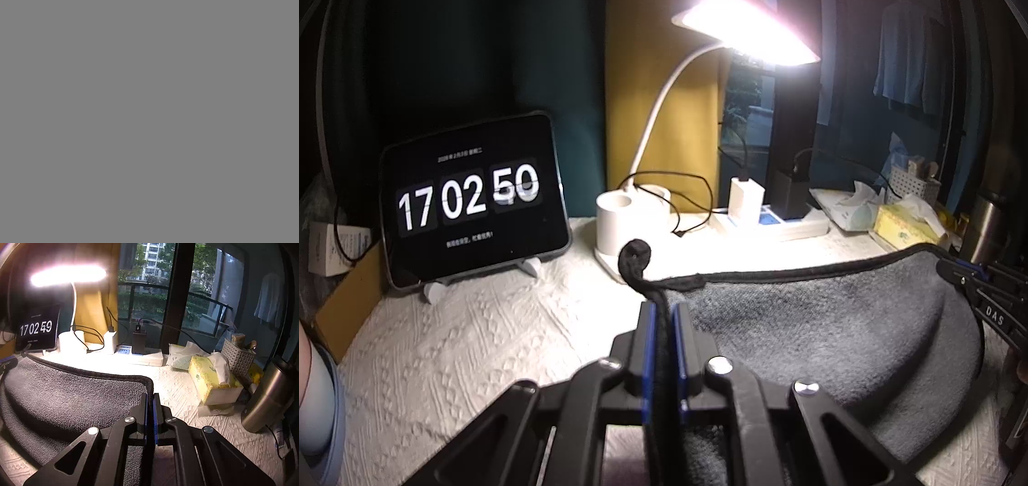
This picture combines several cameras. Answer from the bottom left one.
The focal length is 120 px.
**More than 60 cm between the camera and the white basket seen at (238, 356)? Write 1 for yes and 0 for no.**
0

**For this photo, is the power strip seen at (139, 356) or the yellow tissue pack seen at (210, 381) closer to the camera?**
That would be the yellow tissue pack.

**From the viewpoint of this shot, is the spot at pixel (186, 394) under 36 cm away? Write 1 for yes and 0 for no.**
1

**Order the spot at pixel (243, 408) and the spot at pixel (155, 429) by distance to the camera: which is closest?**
The spot at pixel (155, 429) is closer.

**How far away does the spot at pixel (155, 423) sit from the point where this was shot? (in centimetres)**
Depth: 7.7 cm.

